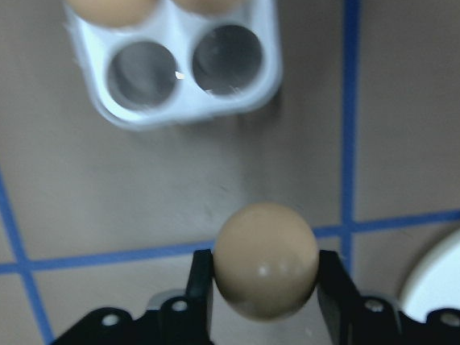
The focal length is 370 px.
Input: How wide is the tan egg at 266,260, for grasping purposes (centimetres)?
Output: about 3.9 cm
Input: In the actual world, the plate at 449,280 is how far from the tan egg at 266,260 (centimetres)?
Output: about 25.6 cm
